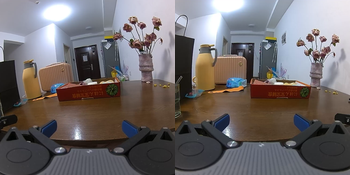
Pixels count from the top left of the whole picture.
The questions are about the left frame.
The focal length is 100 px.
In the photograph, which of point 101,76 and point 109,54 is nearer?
point 109,54

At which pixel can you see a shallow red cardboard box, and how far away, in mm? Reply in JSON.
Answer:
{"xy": [89, 92], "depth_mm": 483}

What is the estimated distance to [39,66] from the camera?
311.2 centimetres

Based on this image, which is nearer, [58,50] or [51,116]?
[51,116]

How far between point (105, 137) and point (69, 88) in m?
0.341

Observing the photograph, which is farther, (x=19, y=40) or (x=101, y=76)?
(x=101, y=76)

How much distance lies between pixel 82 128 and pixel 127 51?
90.03 inches

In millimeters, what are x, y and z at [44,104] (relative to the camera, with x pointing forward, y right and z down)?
(506, -232, 89)

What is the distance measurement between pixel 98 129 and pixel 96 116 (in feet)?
0.238

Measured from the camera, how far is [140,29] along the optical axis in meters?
1.067

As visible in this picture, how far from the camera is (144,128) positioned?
0.259 ft

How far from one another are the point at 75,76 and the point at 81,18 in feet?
9.051

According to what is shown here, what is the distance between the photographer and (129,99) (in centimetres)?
41.0

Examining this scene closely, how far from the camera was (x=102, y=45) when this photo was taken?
3.195 metres

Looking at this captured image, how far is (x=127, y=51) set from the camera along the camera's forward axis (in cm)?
205.0

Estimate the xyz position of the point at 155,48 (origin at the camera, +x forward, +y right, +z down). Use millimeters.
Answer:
(808, 704, -432)

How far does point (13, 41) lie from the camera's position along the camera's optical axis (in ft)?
8.410

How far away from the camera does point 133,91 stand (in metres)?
0.523
